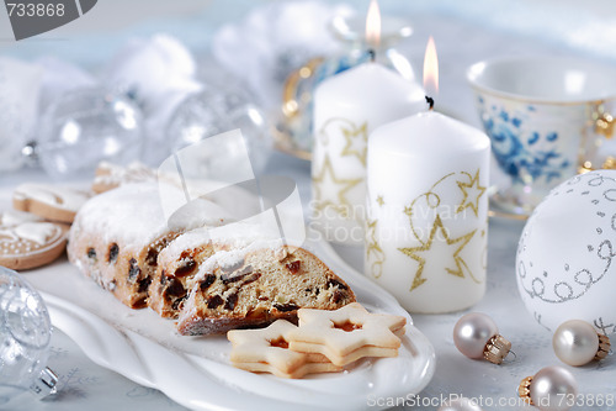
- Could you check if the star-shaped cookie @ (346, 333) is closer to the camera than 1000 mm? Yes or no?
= Yes.
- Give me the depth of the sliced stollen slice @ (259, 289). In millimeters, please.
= 626
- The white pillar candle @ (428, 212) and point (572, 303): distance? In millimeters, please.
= 88
